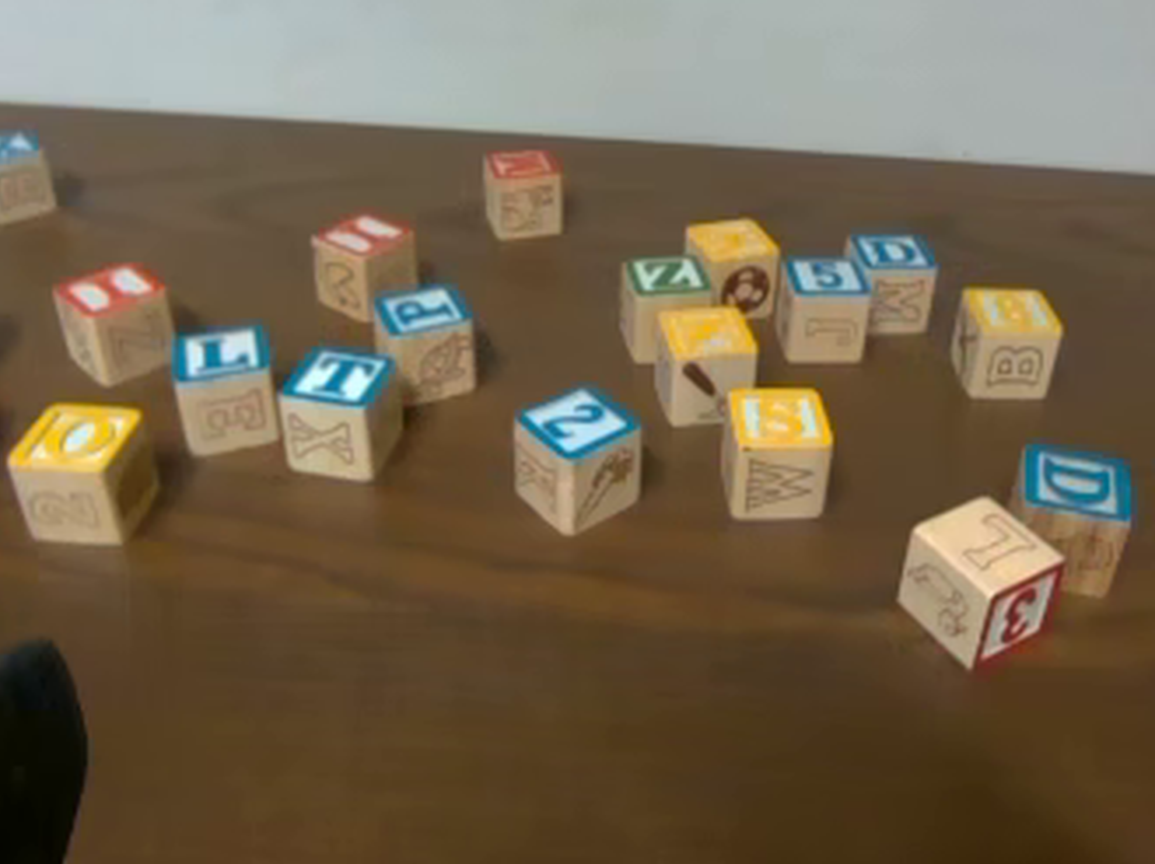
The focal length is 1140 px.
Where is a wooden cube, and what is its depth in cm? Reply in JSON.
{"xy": [978, 592], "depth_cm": 30.0}
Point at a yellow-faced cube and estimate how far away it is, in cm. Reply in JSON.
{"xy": [1009, 330], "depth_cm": 40.5}
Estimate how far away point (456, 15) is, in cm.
59.2
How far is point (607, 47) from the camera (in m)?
0.594
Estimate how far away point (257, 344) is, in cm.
37.9
